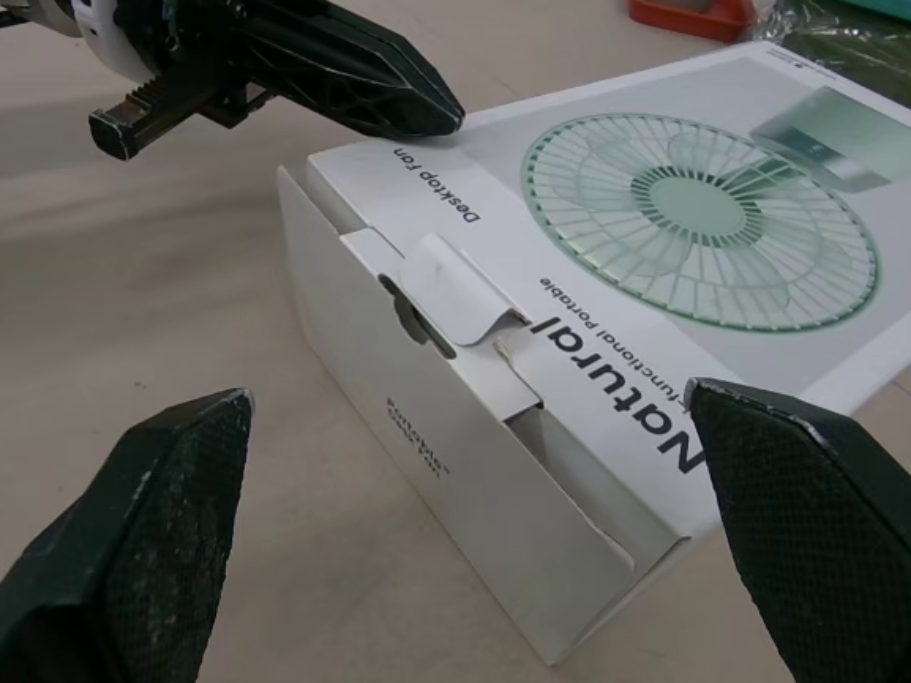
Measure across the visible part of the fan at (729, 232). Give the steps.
Real size ≈ 10.7 cm
Opposite edges: (524, 164), (877, 281)
Size in pixels = √((877 - 524)² + (281 - 164)²) = 372 px
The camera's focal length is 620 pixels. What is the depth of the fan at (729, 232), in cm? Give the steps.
Depth = focal length × real size / size in pixels = 620 × 10.7 / 372 = 17.8 cm
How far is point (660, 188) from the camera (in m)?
0.20
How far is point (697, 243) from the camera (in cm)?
17.6
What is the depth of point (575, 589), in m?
0.14
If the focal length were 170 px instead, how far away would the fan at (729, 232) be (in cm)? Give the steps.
Depth = focal length × real size / size in pixels = 170 × 10.7 / 372 = 4.9 cm
